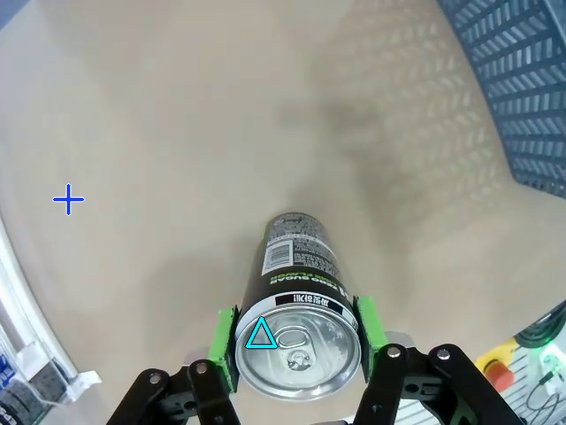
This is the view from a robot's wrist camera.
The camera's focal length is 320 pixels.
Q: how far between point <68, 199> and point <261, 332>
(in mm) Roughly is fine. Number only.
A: 245
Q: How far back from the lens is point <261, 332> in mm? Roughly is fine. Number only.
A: 141
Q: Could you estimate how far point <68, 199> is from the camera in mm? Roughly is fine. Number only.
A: 264
